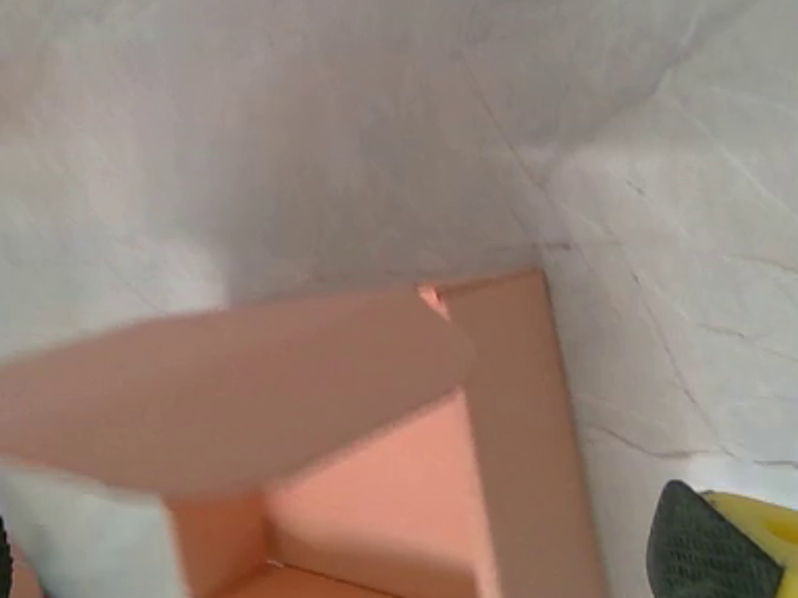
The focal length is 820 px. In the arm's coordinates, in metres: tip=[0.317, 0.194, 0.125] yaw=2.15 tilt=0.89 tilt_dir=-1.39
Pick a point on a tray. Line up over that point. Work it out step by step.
Tray: pixel (493, 447)
Going straight down, the gripper lands at: (751, 338)
Error right in the image ≈ -0.042 m
Error up in the image ≈ -0.028 m
Image right, in the arm's axes = (cos(yaw), sin(yaw)) = (cos(2.15), sin(2.15)) = (-0.547, 0.837)
Image up, in the arm's axes = (-sin(yaw), cos(yaw)) = (-0.837, -0.547)
Move = error right × image right + error up × image up = -0.042 × (-0.547, 0.837) + (-0.028) × (-0.837, -0.547) = (0.046, -0.020) m
Target = tip + move = (0.317, 0.194) + (0.046, -0.020) = (0.363, 0.174) m
Length of the move = √(0.046² + (-0.020)²) = 0.050 m
Lined up already (within 0.02 m)? 0.050 ≥ 0.02, so no
